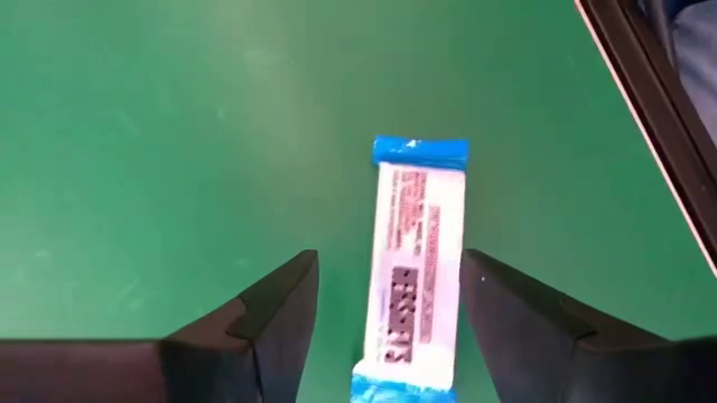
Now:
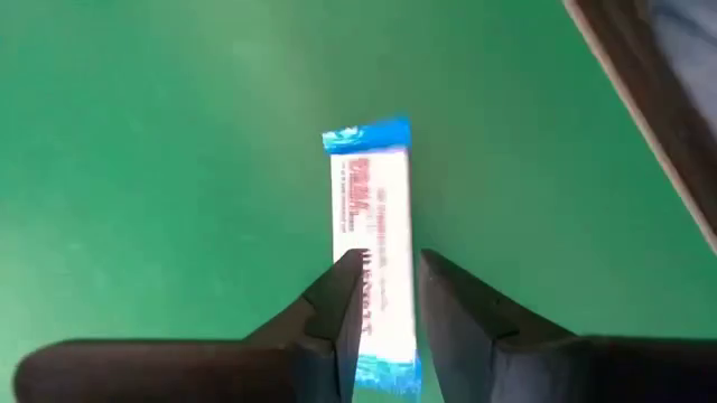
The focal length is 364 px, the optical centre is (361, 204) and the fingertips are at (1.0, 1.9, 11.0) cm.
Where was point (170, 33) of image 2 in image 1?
[179, 35]
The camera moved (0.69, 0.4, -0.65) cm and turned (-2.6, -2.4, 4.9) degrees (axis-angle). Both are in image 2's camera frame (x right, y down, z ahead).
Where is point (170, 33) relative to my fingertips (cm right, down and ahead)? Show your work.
In image 1: (179, 35)
Lens distortion: small, but there's too little parallax to triangulate reliably
Depth ≈ 15.1 cm
Right of the camera = (x − centre x) × depth / focal length = (170 − 361) × 15.1 / 364 = -7.9 cm
Down from the camera = (y − centre y) × depth / focal length = (33 − 204) × 15.1 / 364 = -7.1 cm
Offset = (right, down, depth) − fingertips = (-7.9, -7.1, 15.1) − (1.0, 1.9, 11.0) = (-8.9, -9.0, 4.1) cm
Between the fingers? no
